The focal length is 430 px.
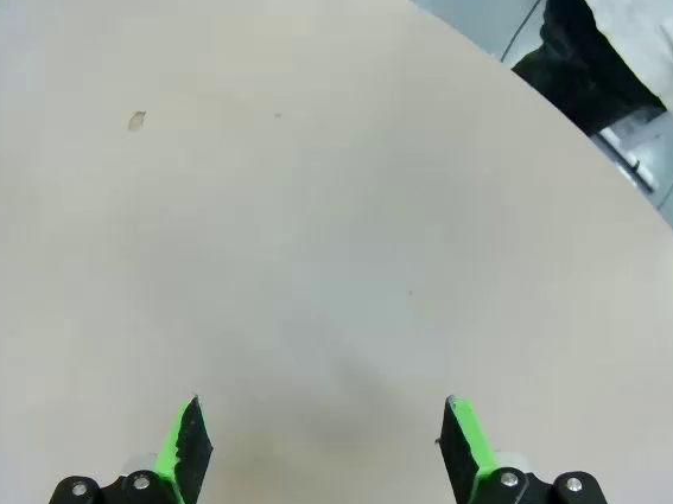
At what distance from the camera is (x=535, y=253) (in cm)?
29.3

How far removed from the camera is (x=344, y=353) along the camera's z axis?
0.824 feet

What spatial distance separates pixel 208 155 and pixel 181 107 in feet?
0.146

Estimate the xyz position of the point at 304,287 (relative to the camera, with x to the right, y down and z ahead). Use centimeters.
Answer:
(-1.9, 2.1, 25.7)

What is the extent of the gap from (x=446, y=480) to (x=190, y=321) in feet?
0.618

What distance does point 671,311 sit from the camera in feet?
1.019

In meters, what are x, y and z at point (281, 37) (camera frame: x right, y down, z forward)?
(-0.041, -0.165, 0.300)

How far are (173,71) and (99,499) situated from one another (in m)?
0.282

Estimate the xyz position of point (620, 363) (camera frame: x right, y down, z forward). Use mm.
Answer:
(229, 86, 286)

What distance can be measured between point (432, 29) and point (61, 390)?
0.387 meters

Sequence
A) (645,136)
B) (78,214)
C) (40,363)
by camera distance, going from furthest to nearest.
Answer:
(645,136)
(78,214)
(40,363)

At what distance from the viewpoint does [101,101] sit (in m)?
0.263

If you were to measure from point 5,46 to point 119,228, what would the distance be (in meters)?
0.223

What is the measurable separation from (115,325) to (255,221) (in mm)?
107

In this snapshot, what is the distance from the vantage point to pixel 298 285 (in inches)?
10.09

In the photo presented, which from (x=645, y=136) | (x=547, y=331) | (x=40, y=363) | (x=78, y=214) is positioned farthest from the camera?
(x=645, y=136)

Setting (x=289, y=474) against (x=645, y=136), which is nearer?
(x=289, y=474)

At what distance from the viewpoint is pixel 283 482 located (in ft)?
0.740

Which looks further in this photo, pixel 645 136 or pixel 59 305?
pixel 645 136

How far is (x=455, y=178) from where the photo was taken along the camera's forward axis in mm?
295

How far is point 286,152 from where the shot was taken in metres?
0.277

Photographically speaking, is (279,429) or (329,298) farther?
(329,298)

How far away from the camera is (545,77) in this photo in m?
0.727
